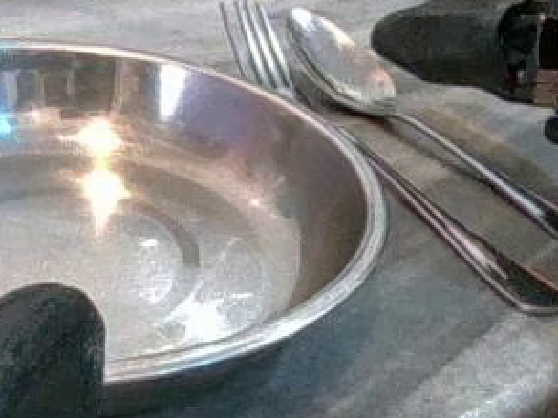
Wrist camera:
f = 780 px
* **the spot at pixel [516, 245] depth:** 0.25 m
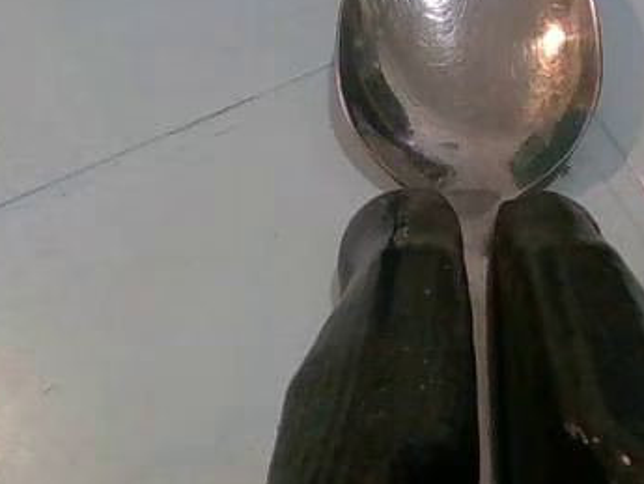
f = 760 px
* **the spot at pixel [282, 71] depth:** 0.13 m
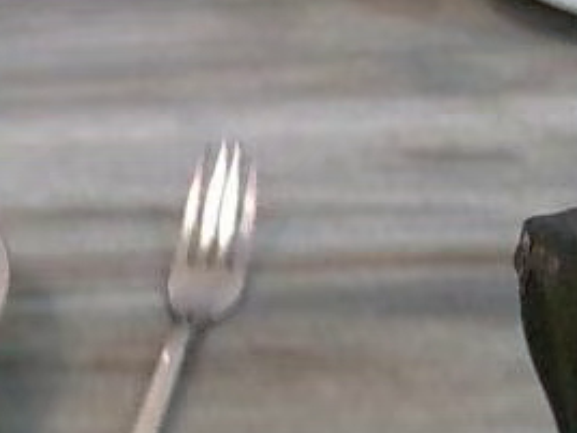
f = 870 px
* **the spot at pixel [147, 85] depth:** 0.41 m
